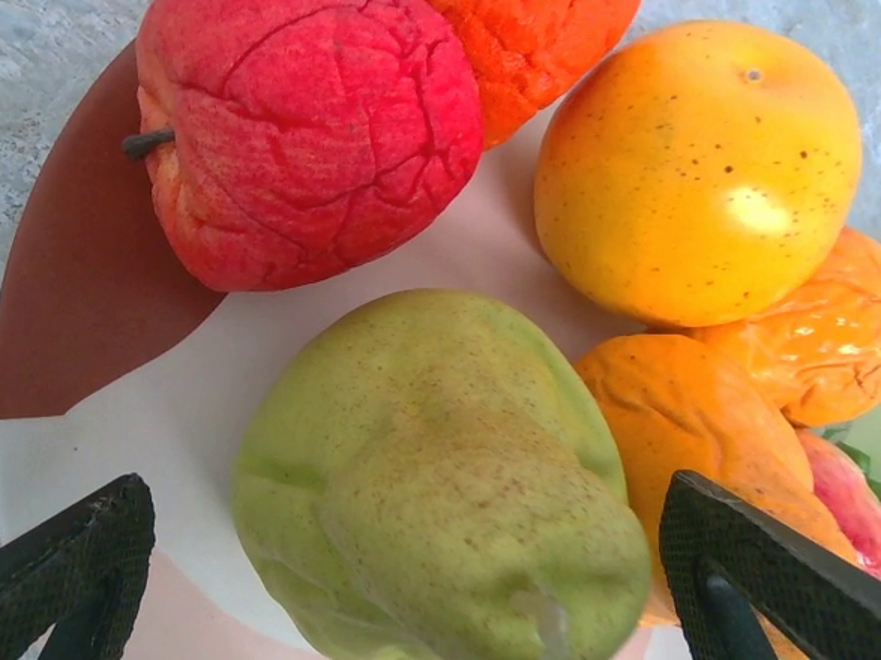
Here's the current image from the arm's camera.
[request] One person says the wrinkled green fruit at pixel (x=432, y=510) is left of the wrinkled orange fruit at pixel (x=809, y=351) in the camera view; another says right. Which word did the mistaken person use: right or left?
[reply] right
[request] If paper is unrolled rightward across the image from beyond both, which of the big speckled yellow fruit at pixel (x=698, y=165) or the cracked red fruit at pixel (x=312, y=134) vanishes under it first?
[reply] the cracked red fruit
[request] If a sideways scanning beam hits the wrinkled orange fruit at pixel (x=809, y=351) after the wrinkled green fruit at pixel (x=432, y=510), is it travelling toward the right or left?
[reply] right
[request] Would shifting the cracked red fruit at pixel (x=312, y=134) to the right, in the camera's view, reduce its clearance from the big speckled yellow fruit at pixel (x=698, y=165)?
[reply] yes
